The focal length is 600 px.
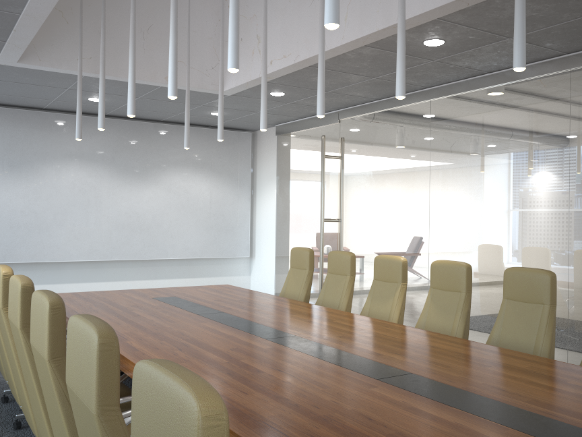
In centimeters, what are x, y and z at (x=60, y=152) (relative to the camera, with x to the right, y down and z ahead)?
(-384, -111, 997)

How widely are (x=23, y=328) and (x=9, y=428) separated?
2232mm

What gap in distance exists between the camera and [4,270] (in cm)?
394

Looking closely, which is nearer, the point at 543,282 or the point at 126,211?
the point at 543,282

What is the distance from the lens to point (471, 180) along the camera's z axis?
7.27 meters

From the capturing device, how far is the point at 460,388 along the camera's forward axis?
309 cm

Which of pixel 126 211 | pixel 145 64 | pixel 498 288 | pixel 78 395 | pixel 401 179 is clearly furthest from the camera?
pixel 126 211

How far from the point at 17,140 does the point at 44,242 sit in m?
1.69

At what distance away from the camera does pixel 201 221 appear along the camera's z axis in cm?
1132

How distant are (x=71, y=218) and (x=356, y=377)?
7963 millimetres

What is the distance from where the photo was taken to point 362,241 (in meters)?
9.04

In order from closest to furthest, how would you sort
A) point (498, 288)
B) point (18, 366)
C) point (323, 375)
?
point (323, 375), point (18, 366), point (498, 288)

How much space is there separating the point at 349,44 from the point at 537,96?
88.2 inches

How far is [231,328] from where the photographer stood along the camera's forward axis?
4673 millimetres

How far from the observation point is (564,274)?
621 cm

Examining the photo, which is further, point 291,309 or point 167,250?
point 167,250

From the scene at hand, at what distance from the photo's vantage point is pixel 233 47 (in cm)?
352

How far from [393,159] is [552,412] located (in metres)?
6.01

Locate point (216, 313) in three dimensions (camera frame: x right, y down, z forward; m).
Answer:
(-0.66, 0.85, 5.35)

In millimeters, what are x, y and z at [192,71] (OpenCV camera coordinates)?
(-1315, -1975, 8008)

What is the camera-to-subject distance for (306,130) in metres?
10.4

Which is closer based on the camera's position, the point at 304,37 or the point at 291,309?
the point at 291,309

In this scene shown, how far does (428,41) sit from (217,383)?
160 inches
